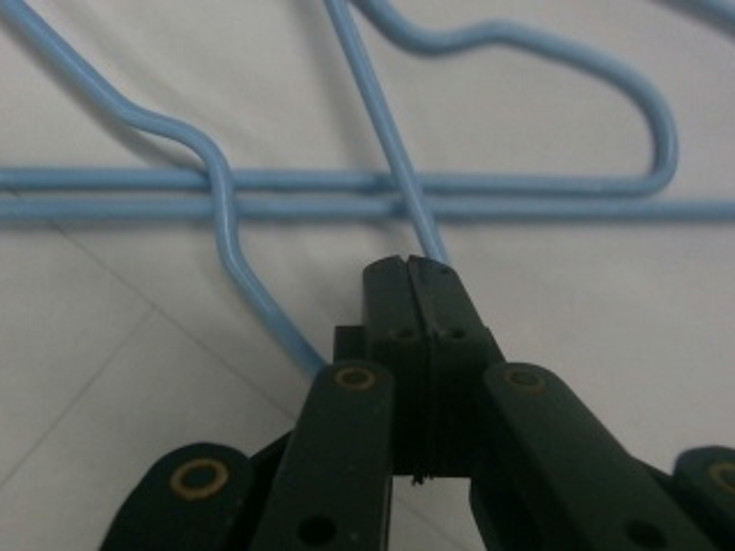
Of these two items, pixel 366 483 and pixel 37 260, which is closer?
pixel 366 483

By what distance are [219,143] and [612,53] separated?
0.330 ft

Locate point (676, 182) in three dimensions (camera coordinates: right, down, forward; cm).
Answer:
(7.8, -2.3, 12.6)

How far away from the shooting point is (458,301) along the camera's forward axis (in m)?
0.083

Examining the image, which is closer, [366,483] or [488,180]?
[366,483]

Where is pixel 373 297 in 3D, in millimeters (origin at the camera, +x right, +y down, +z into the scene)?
(1, 4, 86)

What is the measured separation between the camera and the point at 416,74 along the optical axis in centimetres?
12.2

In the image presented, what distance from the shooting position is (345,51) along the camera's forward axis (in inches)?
4.73

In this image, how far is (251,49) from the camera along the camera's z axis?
11.8cm

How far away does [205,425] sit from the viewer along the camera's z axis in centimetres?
11.3

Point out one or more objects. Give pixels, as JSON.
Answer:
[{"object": "thin blue hanger wire", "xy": [380, 127]}]

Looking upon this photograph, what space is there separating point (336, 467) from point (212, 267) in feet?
0.239

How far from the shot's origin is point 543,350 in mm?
121

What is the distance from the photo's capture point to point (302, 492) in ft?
0.165

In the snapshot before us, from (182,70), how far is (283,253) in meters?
0.050

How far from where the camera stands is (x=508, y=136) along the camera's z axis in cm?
12.3
